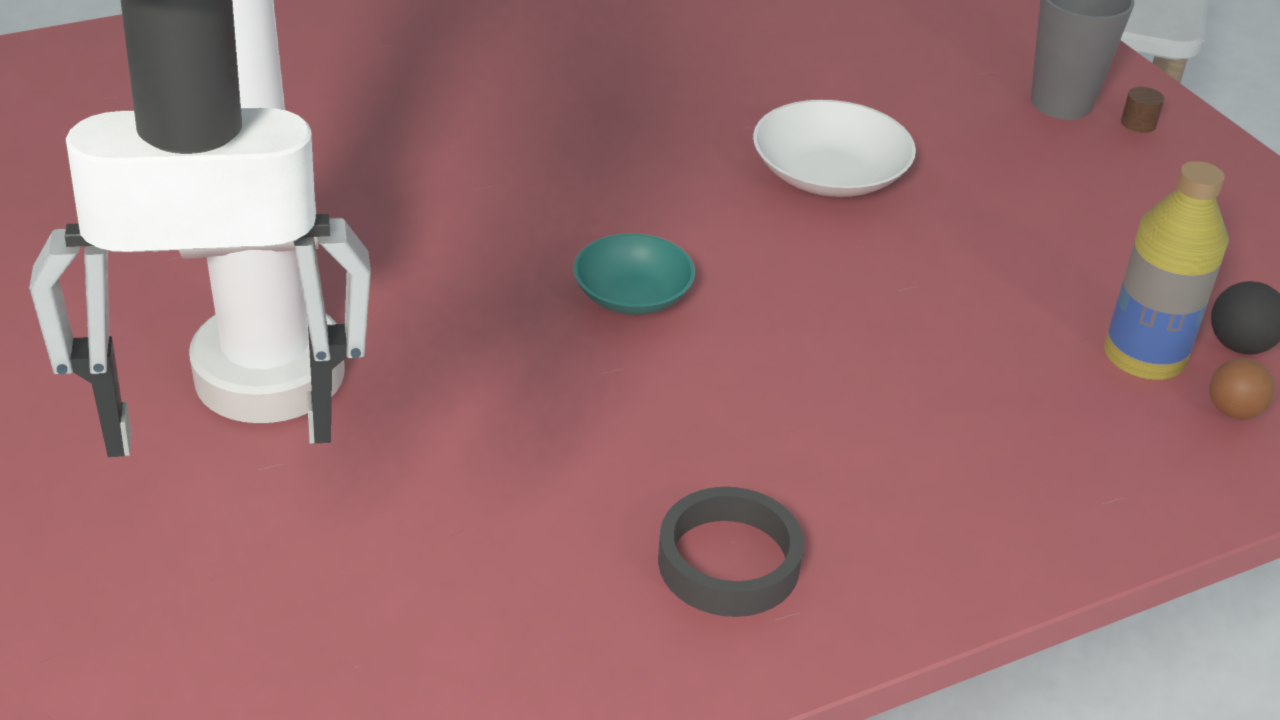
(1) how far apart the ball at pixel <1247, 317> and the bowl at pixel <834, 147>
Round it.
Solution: 0.4 metres.
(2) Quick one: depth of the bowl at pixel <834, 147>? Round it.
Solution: 1.5 metres.
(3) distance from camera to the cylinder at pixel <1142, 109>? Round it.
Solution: 1.5 metres.
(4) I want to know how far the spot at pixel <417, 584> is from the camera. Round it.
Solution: 1.0 metres.
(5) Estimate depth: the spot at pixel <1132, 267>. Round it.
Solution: 1.2 metres.
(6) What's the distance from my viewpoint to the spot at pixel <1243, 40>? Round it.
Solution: 3.4 metres.
